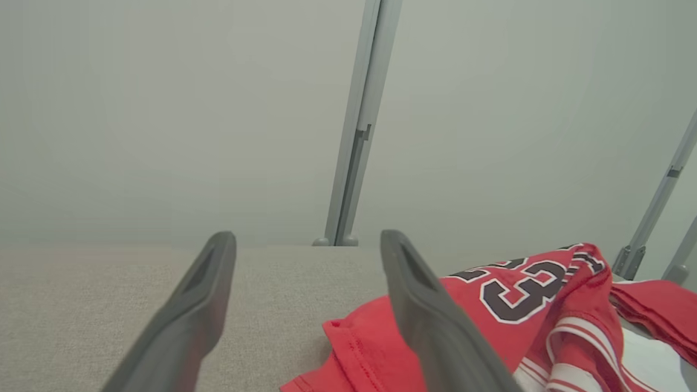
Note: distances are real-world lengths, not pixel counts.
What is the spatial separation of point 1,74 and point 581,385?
80.3 cm

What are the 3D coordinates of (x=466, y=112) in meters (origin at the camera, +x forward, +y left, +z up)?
(0.839, -0.256, 0.182)

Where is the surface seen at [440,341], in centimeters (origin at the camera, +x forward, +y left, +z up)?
(7.0, -1.7, -2.8)

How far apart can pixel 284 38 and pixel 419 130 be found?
1.124ft

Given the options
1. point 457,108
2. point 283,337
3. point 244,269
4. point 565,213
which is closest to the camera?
point 283,337

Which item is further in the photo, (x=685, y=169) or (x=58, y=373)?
(x=685, y=169)

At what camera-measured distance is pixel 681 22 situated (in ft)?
3.08

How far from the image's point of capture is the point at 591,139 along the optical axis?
984 millimetres

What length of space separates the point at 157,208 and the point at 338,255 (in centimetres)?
39.4

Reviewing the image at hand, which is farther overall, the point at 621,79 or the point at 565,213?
the point at 565,213

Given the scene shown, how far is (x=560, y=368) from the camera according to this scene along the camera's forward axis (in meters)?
0.28

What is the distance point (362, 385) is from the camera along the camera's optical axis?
0.23 m

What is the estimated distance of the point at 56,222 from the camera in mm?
605

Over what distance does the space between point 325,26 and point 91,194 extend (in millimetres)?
517

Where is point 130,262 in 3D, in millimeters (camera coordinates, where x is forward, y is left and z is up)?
(376, 239, -73)

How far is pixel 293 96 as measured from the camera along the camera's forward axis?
689 mm

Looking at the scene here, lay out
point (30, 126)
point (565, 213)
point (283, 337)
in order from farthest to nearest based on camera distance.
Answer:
1. point (565, 213)
2. point (30, 126)
3. point (283, 337)

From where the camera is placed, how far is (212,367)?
0.26 m

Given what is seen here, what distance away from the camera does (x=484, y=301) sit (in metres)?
0.31

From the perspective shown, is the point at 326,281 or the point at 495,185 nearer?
the point at 326,281

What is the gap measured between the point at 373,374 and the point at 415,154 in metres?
0.65

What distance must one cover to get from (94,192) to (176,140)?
17.4 cm

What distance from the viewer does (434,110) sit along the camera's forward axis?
81.4 centimetres
